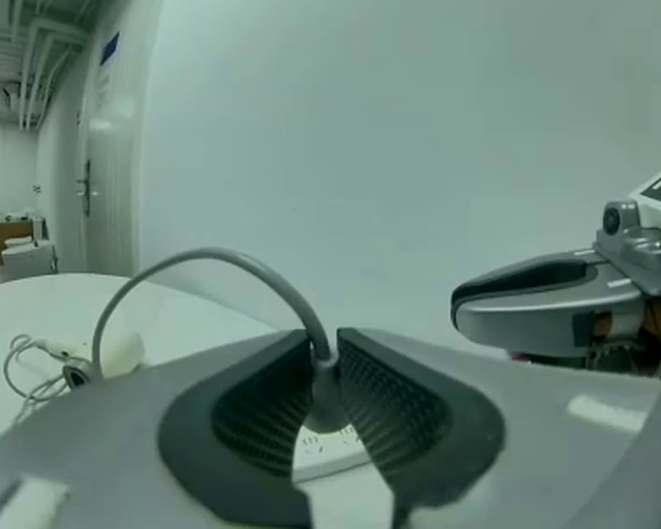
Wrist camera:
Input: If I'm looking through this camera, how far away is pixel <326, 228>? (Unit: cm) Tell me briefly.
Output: Pixel <326, 228> sits 44.2 centimeters from the camera.
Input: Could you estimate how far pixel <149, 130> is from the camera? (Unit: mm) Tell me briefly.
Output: Seen from the camera, pixel <149, 130> lies at a depth of 665 millimeters.
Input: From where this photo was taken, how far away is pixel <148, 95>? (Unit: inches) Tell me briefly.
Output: The camera is separated from pixel <148, 95> by 25.6 inches.
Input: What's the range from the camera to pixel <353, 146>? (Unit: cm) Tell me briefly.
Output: Pixel <353, 146> appears at a camera distance of 38.4 centimeters.
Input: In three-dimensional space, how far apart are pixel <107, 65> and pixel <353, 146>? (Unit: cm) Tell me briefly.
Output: The direct distance between pixel <107, 65> and pixel <353, 146> works out to 150.0 centimeters.
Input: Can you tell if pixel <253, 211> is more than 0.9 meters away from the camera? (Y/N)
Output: N
